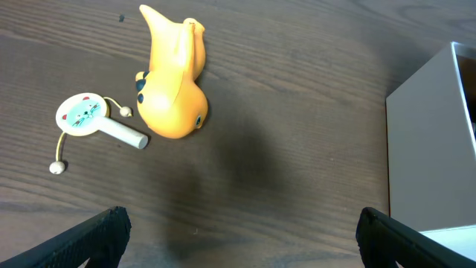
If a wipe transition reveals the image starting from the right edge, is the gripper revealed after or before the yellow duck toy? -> Before.
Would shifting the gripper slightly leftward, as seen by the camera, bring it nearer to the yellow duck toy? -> Yes.
